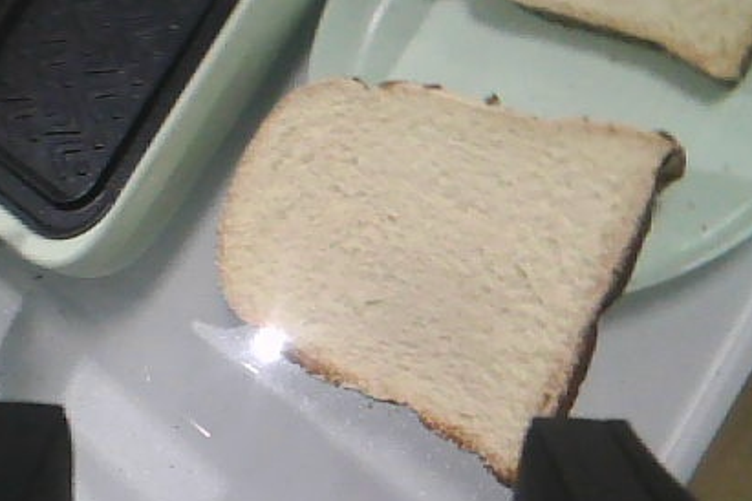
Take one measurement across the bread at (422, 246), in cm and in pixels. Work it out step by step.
Real span ~ 10.0 cm
Edge pixels: (356, 387), (490, 102)
Span in pixels = sqrt((490 - 356)**2 + (387 - 102)**2) = 315 px
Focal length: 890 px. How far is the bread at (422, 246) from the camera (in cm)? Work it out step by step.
Distance = focal length * real span / span in pixels = 890 * 10.0 / 315 = 28.3 cm
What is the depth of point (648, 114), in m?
0.297
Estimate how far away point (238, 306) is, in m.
0.308
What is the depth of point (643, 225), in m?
0.256
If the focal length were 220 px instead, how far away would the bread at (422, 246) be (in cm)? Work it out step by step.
Distance = focal length * real span / span in pixels = 220 * 10.0 / 315 = 7.0 cm
